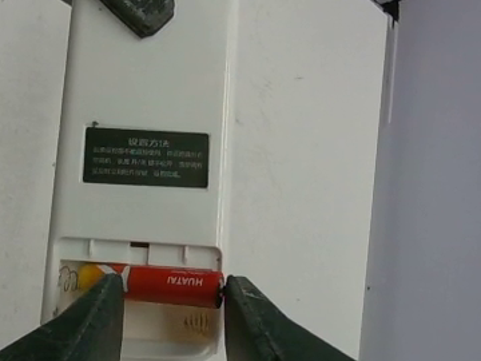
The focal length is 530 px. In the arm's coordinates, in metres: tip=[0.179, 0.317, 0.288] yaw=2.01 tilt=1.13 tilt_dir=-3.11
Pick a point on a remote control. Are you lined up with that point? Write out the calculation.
Remote control: at (144, 76)
Where the gripper would land, going straight down: (171, 287)
Error right in the picture ≈ -0.004 m
Error up in the picture ≈ 0.064 m
Picture right, in the arm's axes = (cos(yaw), sin(yaw)) = (cos(2.01), sin(2.01)) = (-0.425, 0.905)
Picture up, in the arm's axes = (-sin(yaw), cos(yaw)) = (-0.905, -0.425)
Move = error right · picture right + error up · picture up = -0.004 · (-0.425, 0.905) + 0.064 · (-0.905, -0.425) = (-0.056, -0.031) m
New position = tip + move = (0.179, 0.317) + (-0.056, -0.031) = (0.123, 0.286) m
Length of the move = √((-0.056)² + (-0.031)²) = 0.064 m
Lined up (within 0.02 m)? 0.064 ≥ 0.02, so no
